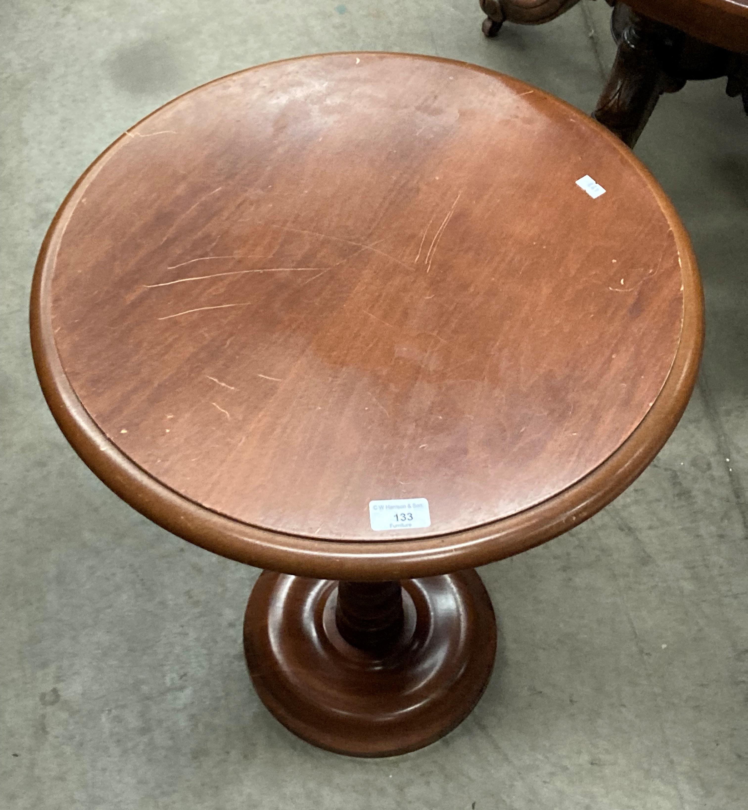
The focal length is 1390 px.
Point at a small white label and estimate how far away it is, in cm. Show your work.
Position in the image: (399, 514)
Edge pixels: (369, 515), (428, 513)
Apparent size = √((428 − 369)² + (515 − 513)²) = 59 px
True size ≈ 4.2 cm
Distance from the camera = focal length × true size ÷ apparent size = 1390 × 4.2 ÷ 59 = 98.9 cm
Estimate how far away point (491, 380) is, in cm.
105.0
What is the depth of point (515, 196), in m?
1.166
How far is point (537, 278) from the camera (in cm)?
110.8
